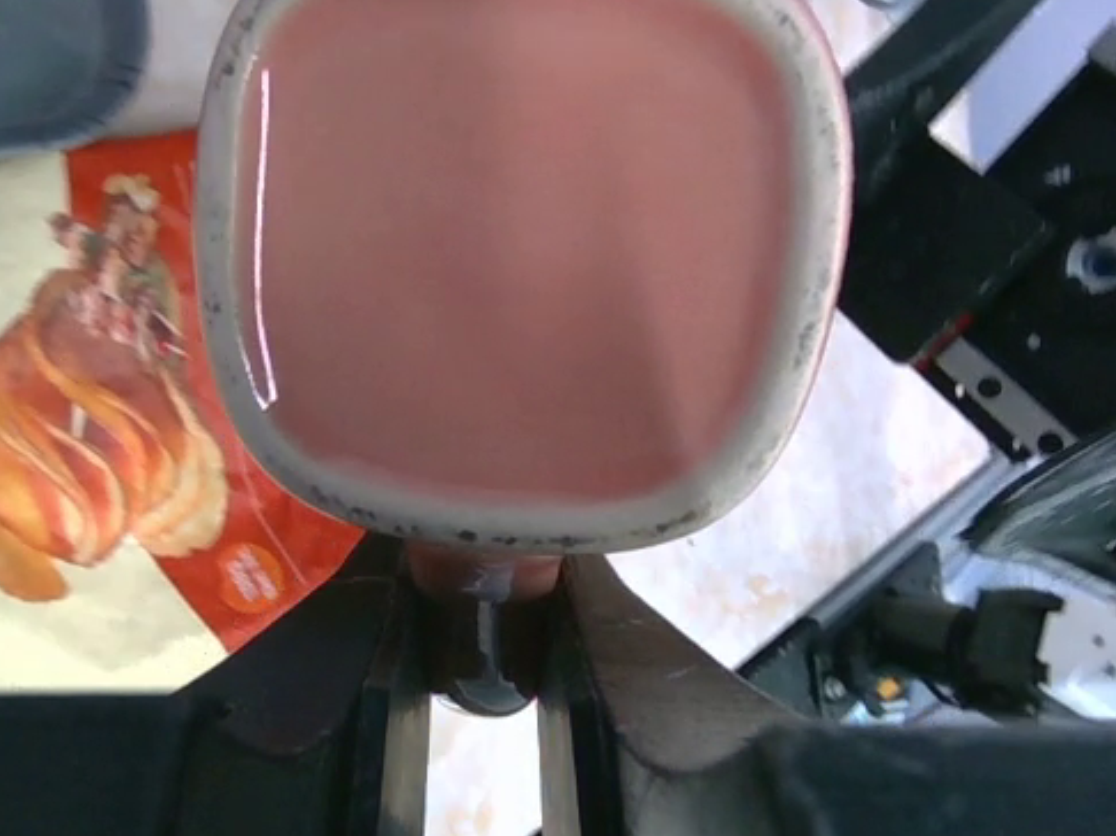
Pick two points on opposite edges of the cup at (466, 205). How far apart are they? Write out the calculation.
True size ~ 5.6 cm
Edge pixels: (198, 188), (847, 231)
Size in pixels = sqrt((847 - 198)**2 + (231 - 188)**2) = 650 px
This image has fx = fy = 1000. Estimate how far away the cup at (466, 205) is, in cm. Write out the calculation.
Distance = focal length * true size / size in pixels = 1000 * 5.6 / 650 = 8.6 cm
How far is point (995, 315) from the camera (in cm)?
25.5
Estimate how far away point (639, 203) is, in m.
0.083
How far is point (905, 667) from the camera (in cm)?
71.9
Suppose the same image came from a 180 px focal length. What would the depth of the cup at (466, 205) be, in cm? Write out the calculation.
Distance = focal length * true size / size in pixels = 180 * 5.6 / 650 = 1.6 cm
